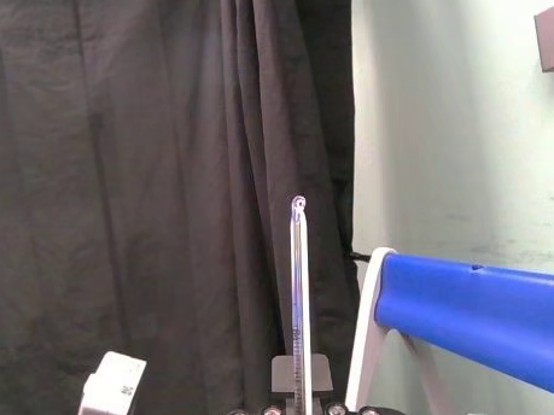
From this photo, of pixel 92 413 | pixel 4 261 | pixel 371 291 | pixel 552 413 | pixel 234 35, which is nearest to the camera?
pixel 92 413

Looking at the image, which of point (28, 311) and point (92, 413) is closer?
point (92, 413)

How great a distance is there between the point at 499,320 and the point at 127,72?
1.028 metres

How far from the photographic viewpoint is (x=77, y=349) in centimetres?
111.9

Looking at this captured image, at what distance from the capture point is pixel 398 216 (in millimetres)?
1185

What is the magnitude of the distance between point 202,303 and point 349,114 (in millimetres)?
579

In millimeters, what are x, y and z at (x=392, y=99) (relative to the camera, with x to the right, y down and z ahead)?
(279, -262, 1146)

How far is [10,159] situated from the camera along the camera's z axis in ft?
3.626

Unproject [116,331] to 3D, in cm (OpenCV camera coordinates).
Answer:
(-38.2, 29.4, 112.7)

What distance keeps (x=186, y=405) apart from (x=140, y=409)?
0.109 metres

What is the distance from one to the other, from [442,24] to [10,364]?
1.216 meters

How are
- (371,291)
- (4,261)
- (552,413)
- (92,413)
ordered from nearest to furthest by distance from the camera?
(92,413), (371,291), (552,413), (4,261)

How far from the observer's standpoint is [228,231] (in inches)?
43.47

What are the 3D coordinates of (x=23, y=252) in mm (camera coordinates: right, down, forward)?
(-597, 106, 1108)

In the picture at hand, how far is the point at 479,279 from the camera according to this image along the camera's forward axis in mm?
356

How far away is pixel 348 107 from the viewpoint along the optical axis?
116.1 cm

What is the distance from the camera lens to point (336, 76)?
115.7 centimetres

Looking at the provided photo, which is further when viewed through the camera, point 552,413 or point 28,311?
point 28,311

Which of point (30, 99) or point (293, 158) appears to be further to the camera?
point (30, 99)

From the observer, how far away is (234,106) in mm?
1024

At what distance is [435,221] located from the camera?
104.4 centimetres

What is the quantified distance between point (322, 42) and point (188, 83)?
0.342m

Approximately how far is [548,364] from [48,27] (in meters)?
1.208
